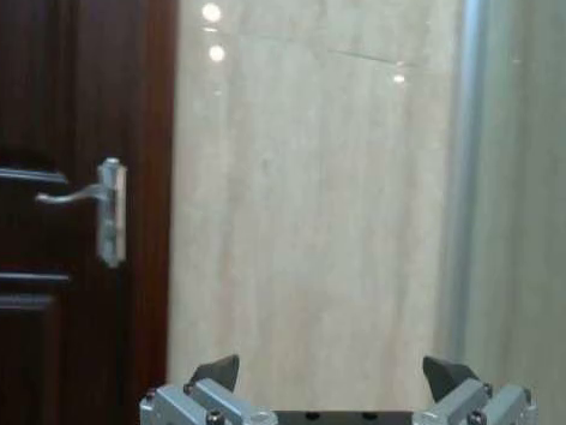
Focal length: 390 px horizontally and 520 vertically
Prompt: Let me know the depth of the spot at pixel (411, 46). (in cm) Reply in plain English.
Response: The range from the camera to the spot at pixel (411, 46) is 70.8 cm.

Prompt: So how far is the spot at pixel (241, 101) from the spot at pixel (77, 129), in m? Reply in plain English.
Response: Straight-line distance, the spot at pixel (241, 101) to the spot at pixel (77, 129): 0.304 m.

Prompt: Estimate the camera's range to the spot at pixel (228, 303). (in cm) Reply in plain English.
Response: In camera coordinates, the spot at pixel (228, 303) has a depth of 68.0 cm.

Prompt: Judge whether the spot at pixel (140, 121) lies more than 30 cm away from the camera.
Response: yes

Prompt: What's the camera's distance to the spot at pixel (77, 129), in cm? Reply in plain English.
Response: The z-distance from the camera to the spot at pixel (77, 129) is 73.5 cm.

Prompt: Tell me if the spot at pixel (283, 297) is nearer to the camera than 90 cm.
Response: yes

